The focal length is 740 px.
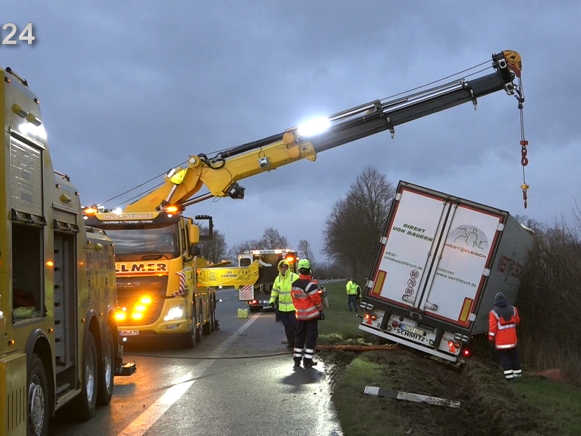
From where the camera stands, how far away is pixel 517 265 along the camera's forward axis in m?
15.7

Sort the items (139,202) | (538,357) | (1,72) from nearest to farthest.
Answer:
1. (1,72)
2. (538,357)
3. (139,202)

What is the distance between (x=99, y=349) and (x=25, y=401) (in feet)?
11.2

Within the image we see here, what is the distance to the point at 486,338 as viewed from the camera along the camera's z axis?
16.8 metres

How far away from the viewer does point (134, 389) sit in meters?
10.7

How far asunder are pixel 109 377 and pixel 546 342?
9.36m

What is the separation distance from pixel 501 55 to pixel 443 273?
5.47m

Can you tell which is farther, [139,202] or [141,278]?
[139,202]

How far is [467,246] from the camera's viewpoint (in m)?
13.8

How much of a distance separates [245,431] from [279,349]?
7.99 metres

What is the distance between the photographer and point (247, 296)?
79.7 ft

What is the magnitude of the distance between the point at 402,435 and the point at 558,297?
347 inches

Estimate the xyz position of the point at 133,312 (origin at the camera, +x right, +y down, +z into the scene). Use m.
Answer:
(-3.19, 1.93, 15.18)

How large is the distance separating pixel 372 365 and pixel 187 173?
287 inches

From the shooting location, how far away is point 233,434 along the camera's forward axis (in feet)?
25.0

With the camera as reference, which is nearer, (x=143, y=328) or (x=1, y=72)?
(x=1, y=72)

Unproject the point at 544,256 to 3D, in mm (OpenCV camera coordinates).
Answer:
(5545, 851, 16083)

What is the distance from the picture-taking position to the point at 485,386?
1057 centimetres

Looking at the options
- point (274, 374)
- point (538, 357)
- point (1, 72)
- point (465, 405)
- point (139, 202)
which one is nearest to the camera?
point (1, 72)

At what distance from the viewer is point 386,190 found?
5975 cm

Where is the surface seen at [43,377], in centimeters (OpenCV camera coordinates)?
(-217, 140, 655)

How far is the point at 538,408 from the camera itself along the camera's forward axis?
8834 millimetres

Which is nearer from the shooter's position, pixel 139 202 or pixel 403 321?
pixel 403 321
